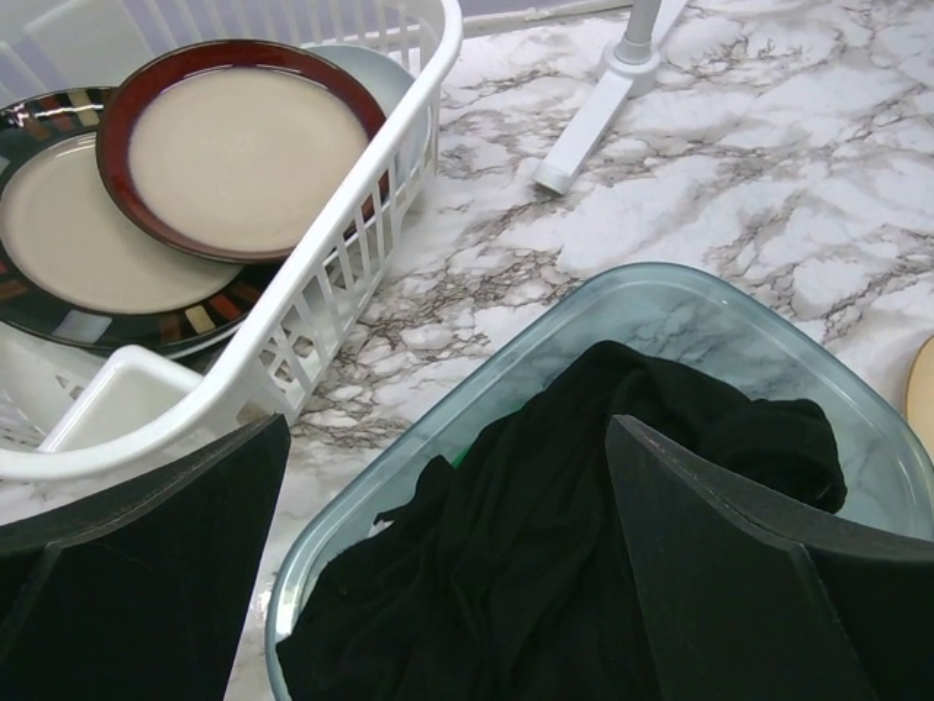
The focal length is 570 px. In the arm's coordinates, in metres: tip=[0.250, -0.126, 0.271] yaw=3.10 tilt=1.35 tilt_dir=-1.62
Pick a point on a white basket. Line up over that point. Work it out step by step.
White basket: at (79, 416)
Where the gripper would land: (456, 538)
Error right in the picture ≈ -0.205 m
Error up in the picture ≈ 0.061 m
Picture right, in the arm's axes = (cos(yaw), sin(yaw)) = (cos(3.10), sin(3.10)) = (-0.999, 0.042)
Picture up, in the arm's axes = (-sin(yaw), cos(yaw)) = (-0.042, -0.999)
Move = error right × picture right + error up × picture up = -0.205 × (-0.999, 0.042) + 0.061 × (-0.042, -0.999) = (0.202, -0.070) m
Target = tip + move = (0.250, -0.126) + (0.202, -0.070) = (0.452, -0.196) m
Distance to move = √(0.202² + (-0.070)²) = 0.214 m
Lined up before the move (within 0.02 m)? 0.214 ≥ 0.02, so no
